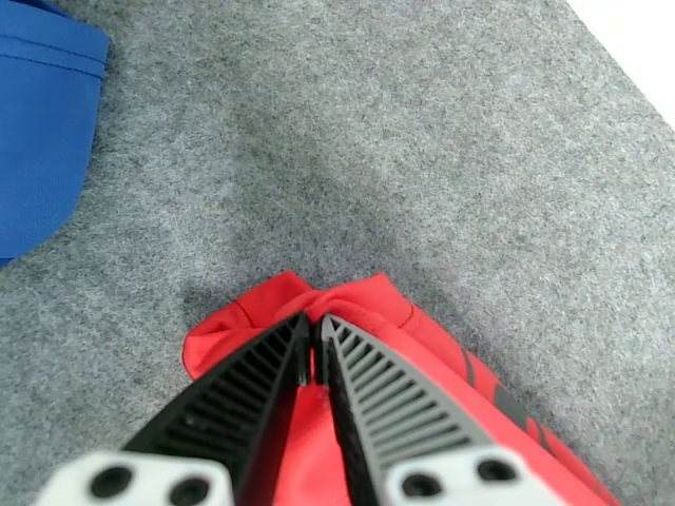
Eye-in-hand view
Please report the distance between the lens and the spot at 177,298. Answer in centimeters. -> Approximately 20.5 centimeters.
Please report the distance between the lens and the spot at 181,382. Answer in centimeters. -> Approximately 20.2 centimeters.
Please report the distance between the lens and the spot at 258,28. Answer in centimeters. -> Approximately 22.1 centimeters.
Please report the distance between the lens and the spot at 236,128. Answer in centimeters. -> Approximately 21.7 centimeters.
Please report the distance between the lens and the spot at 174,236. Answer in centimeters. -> Approximately 20.9 centimeters.
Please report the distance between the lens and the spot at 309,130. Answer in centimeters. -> Approximately 22.4 centimeters.
